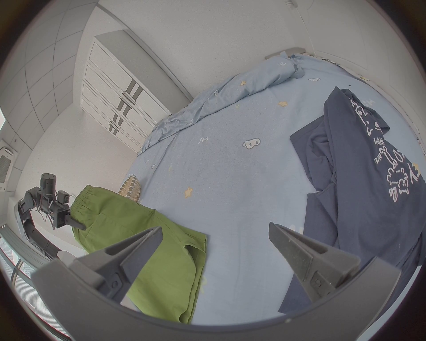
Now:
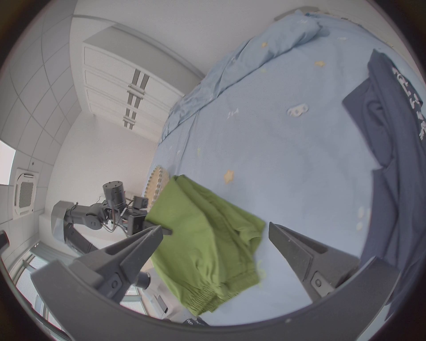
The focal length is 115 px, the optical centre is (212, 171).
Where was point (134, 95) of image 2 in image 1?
[125, 103]
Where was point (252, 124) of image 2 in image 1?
[215, 151]
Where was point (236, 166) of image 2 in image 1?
[195, 184]
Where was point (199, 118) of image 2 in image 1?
[177, 138]
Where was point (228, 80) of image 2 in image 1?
[208, 110]
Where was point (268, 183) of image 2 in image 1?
[215, 200]
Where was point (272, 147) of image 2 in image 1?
[224, 171]
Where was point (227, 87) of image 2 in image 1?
[206, 116]
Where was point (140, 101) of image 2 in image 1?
[129, 109]
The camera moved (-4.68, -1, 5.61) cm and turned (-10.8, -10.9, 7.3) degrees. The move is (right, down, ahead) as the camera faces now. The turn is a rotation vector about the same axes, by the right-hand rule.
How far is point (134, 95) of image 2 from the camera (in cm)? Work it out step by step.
In image 1: (125, 103)
Lens distortion: too large to triangulate
Depth ≈ 118.5 cm
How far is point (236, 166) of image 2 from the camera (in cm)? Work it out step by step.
In image 1: (195, 184)
Lens distortion: small
With the camera's turn undone = (195, 184) rotated by (10.8, 10.9, -7.3) degrees = (217, 163)
Disparity in x = 217 − 236 = -19 px
Pixels from centre = 217 − 212 = 5 px
Depth = (focal length × move right − pixels from centre × move ahead) ÷ disparity = (115 × (-4.68) − 5 × 5.61) ÷ (-19) = (-538.2 − 28.05) ÷ (-19) = -566.25 ÷ (-19) = 29.8 cm
